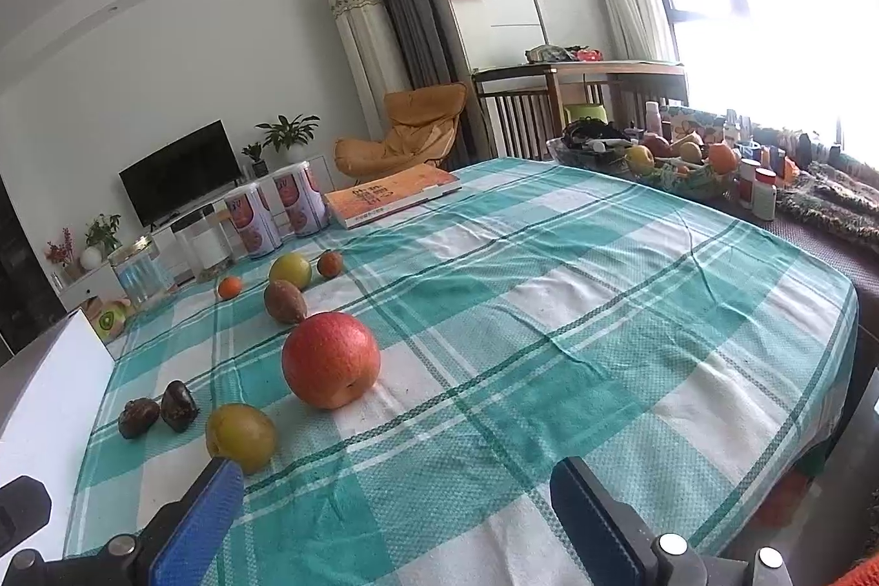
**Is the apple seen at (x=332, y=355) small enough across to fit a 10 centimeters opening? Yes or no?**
yes

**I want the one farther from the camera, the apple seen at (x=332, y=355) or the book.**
the book

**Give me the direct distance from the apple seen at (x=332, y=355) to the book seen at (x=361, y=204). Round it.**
44 centimeters

